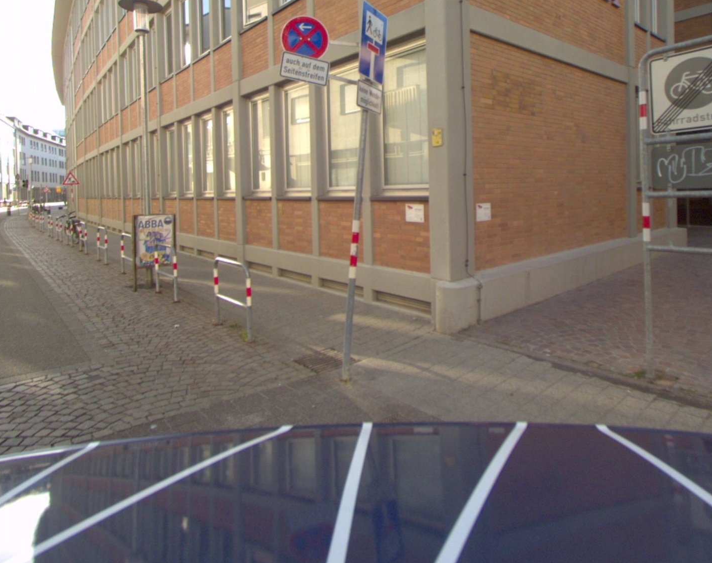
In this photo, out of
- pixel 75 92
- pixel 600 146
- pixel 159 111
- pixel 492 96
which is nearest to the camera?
pixel 492 96

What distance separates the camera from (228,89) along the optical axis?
8784 mm

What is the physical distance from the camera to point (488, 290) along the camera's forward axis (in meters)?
5.40

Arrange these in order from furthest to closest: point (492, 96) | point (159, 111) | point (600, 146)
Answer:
point (159, 111), point (600, 146), point (492, 96)

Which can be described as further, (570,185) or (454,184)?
(570,185)

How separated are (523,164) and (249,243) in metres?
5.26

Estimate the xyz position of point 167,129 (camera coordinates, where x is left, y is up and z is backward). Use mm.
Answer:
(5078, 4085, -11908)

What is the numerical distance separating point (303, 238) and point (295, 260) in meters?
0.45

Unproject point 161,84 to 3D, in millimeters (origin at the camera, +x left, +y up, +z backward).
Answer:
(5317, 5355, -11889)

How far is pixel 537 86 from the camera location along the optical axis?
5882mm

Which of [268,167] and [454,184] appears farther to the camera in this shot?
[268,167]

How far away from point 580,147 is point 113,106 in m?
17.5

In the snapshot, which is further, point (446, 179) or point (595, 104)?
point (595, 104)

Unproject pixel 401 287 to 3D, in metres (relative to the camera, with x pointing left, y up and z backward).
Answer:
(-0.58, -0.04, -5.68)

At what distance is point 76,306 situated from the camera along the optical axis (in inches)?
294

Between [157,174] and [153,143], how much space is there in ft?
3.03

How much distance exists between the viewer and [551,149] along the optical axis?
6326 millimetres

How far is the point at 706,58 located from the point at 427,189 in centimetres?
1369

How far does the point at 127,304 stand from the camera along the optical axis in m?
7.53

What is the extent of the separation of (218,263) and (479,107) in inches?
272

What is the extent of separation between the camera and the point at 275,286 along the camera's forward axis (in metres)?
8.15

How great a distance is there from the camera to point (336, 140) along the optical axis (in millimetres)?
6581

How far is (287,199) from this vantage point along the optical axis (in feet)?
25.6
